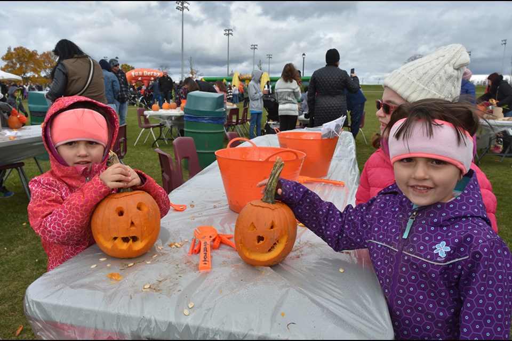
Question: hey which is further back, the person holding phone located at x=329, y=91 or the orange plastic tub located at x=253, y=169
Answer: The person holding phone is further away.

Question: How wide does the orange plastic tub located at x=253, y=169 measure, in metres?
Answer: Looks like 0.329 metres.

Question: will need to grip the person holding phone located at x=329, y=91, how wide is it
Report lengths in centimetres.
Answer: My estimate is 52.4 centimetres.

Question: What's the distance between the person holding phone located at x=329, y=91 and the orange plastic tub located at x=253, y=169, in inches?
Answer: My estimate is 125.6 inches.

